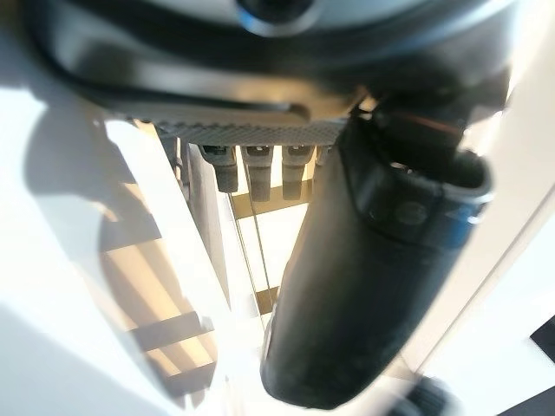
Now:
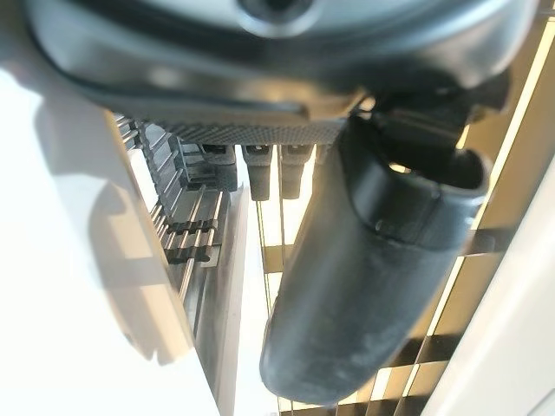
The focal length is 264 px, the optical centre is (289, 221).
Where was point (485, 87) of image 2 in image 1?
on the gripper
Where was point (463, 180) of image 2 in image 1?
on the gripper
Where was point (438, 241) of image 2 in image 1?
on the gripper
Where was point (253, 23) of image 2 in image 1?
moved
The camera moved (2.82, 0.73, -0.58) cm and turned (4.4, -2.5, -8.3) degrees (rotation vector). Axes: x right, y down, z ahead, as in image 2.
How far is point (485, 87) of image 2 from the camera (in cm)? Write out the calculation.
In image 1: it moves with the camera, so can't triangulate
Depth by eye ≈ 5.2 cm
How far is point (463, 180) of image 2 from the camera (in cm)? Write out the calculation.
In image 1: it moves with the camera, so can't triangulate
Depth by eye ≈ 5.9 cm
